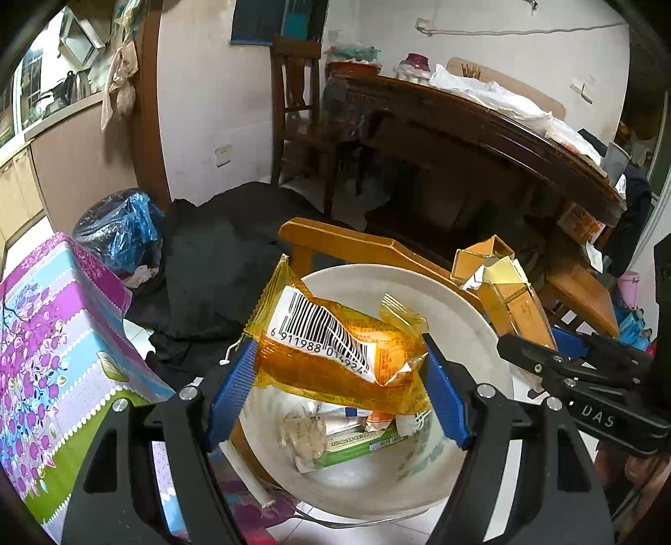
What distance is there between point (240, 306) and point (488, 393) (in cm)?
72.9

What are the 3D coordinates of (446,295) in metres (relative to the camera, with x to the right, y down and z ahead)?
(0.121, 0.021, 0.269)

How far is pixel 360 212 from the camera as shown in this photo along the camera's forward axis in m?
1.391

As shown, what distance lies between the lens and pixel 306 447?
289 mm

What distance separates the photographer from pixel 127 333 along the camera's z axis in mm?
685

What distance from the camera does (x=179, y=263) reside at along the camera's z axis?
74.6 cm

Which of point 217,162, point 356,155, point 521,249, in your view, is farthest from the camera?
point 356,155

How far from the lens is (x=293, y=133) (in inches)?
48.23

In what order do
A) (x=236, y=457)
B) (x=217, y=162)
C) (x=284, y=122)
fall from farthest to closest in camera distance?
(x=284, y=122) > (x=217, y=162) > (x=236, y=457)

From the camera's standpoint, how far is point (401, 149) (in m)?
0.620

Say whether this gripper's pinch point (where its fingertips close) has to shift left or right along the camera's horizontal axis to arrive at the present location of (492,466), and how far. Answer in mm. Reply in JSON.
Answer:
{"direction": "right", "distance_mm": 37}

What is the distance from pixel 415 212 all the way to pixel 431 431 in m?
0.904

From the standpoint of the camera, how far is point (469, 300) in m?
0.278

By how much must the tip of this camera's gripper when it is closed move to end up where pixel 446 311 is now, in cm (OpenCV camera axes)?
(12.5, 0.5, 14.6)

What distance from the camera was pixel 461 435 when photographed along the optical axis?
58 millimetres

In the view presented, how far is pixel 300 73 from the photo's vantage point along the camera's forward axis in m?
1.096

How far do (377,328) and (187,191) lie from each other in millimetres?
1207

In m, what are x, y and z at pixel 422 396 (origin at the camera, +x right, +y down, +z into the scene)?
(0.043, 0.060, 0.114)

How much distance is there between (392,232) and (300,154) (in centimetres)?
91.5

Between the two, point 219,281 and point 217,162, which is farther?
point 217,162

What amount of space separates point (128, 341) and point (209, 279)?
36.0 cm

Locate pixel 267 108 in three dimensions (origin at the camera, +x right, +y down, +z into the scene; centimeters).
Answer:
(-37.7, -90.3, 113.0)

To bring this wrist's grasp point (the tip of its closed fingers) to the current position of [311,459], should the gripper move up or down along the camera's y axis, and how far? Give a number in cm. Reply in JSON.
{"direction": "down", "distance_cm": 21.1}

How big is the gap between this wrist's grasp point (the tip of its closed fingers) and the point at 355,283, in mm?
150

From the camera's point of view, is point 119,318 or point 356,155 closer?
point 119,318

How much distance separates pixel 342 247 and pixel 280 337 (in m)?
0.227

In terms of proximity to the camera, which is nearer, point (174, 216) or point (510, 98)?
point (510, 98)
